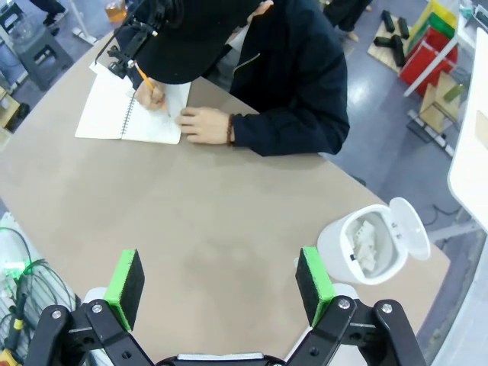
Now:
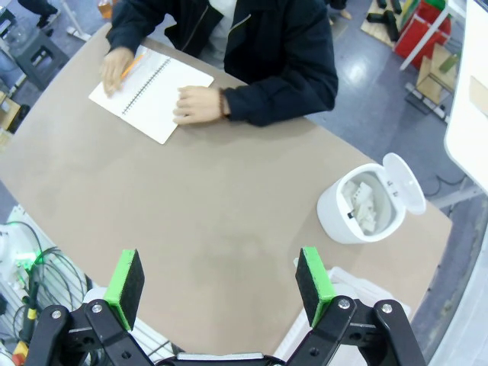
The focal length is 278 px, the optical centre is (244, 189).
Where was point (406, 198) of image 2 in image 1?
[409, 241]
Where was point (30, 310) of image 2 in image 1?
[16, 320]
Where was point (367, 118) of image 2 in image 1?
[368, 144]
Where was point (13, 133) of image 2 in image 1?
[11, 131]
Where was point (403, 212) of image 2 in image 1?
[405, 255]
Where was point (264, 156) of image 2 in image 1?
[266, 187]
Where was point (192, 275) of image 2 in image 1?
[185, 304]
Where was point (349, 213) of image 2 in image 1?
[352, 255]
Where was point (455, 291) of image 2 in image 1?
[445, 320]
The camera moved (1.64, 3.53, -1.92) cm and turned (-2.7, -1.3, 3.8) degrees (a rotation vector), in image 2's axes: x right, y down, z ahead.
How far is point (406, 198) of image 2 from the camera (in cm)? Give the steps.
Match in image 1: (409, 241)
Lens distortion: too large to triangulate
Estimated depth ≈ 42.9 cm
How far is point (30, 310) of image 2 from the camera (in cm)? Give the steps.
Match in image 1: (16, 320)
Lens distortion: too large to triangulate
Estimated depth ≈ 58.3 cm
